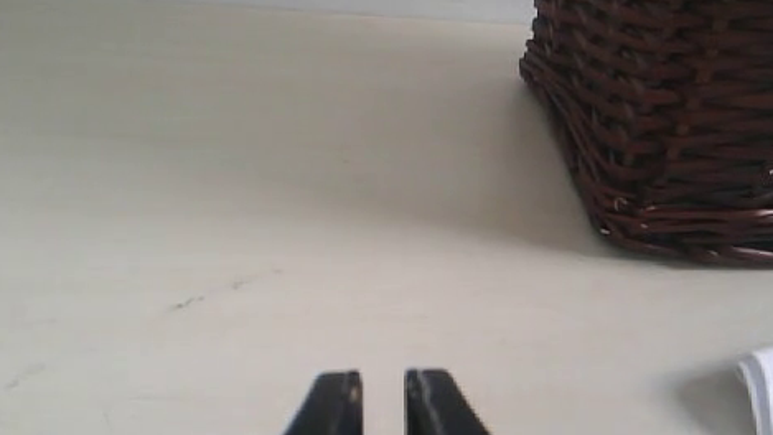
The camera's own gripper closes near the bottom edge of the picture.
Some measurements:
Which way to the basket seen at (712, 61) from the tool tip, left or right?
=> right
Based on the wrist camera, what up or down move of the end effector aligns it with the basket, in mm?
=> up: 10 mm
